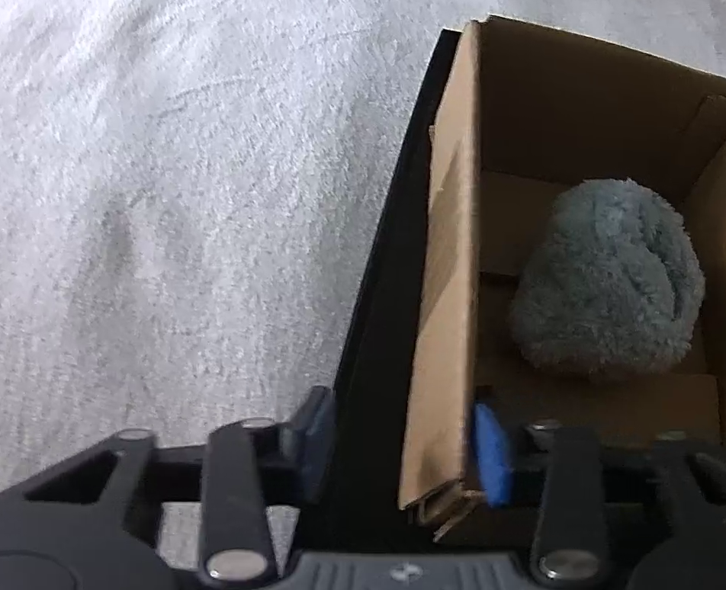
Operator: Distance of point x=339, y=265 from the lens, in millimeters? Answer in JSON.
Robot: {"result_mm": 259}
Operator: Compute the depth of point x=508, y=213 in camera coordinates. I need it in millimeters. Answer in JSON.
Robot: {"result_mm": 245}
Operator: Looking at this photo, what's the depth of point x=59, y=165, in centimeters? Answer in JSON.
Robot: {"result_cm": 28.9}
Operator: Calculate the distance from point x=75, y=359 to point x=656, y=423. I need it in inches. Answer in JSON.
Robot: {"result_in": 9.7}
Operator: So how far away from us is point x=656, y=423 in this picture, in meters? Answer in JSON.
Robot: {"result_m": 0.197}
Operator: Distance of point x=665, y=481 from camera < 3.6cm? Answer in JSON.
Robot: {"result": false}
